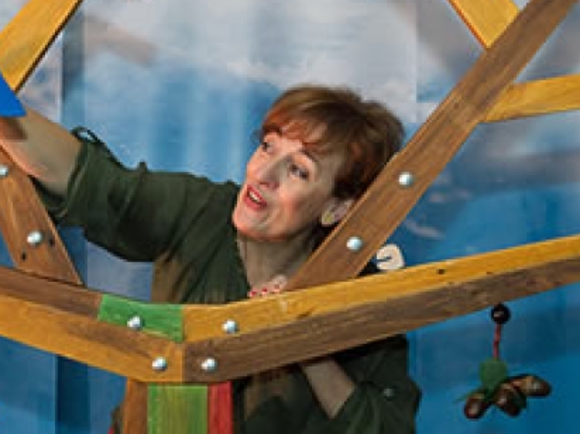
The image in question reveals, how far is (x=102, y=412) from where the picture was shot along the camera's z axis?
2.23 metres

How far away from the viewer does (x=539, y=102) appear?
1517mm

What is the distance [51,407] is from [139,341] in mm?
794

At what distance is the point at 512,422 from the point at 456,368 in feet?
0.44

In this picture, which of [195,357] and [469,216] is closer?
[195,357]

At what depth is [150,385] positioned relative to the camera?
1459 millimetres

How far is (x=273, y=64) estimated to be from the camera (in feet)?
7.42

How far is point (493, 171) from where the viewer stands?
7.66 ft

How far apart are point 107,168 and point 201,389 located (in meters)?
0.30

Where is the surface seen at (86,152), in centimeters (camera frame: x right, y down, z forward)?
(-24, -8, 156)

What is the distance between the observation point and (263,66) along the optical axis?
2258 millimetres

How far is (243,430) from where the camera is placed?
1.60 metres

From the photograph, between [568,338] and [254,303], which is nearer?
[254,303]

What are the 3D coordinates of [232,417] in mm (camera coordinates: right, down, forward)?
(-65, 225, 1500)

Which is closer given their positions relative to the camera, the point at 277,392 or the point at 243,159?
the point at 277,392

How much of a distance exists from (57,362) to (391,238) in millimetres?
605

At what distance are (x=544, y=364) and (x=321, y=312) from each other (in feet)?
3.11

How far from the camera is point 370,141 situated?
1.68 meters

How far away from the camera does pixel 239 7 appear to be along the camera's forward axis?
225cm

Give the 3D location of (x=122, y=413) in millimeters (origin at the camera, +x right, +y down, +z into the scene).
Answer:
(-199, 233, 1580)

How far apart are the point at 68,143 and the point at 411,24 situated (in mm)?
937
